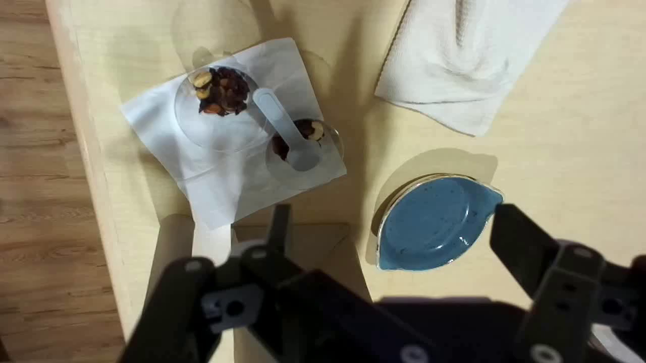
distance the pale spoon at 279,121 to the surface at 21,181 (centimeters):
127.1
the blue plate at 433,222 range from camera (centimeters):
59.7
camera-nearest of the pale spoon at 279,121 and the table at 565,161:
pale spoon
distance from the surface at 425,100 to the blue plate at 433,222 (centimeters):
21.9
